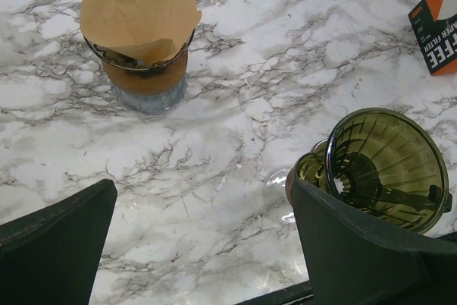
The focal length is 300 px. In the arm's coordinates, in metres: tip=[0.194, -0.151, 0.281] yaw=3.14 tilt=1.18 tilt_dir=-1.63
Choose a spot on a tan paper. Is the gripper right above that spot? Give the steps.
Tan paper: at (139, 12)
Spot straight below the gripper: (184, 221)
Offset right in the image: about -0.059 m
Offset up in the image: about 0.204 m
Image right, in the arm's axes = (cos(yaw), sin(yaw)) = (cos(3.14), sin(3.14)) = (-1.000, 0.002)
Image up, in the arm's axes = (-sin(yaw), cos(yaw)) = (-0.002, -1.000)
Move = offset right * image right + offset up * image up = -0.059 * (-1.000, 0.002) + 0.204 * (-0.002, -1.000) = (0.059, -0.204) m
Target = tip + move = (0.194, -0.151) + (0.059, -0.204) = (0.253, -0.355) m
Distance to move = sqrt(0.059^2 + (-0.204)^2) = 0.212 m
Lined up (within 0.02 m)? 0.212 >= 0.02, so no
